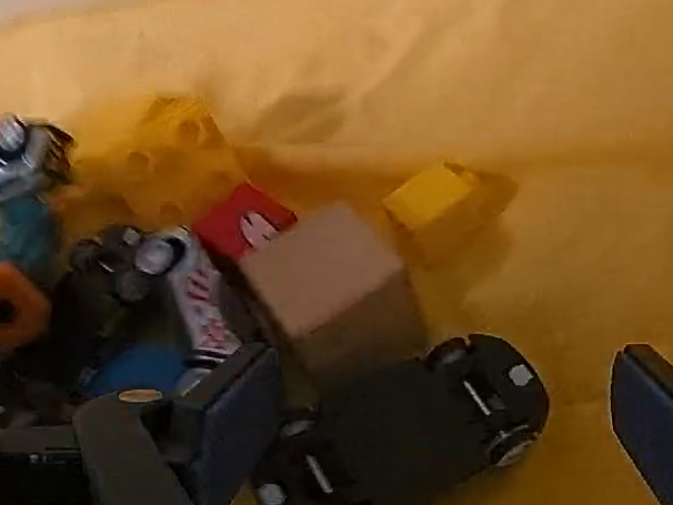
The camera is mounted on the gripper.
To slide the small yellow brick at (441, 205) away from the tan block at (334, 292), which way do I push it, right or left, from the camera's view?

right

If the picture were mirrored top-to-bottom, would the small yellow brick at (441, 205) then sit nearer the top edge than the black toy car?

no

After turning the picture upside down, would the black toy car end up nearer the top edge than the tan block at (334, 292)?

yes

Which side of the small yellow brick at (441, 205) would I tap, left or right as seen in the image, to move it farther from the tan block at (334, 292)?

left

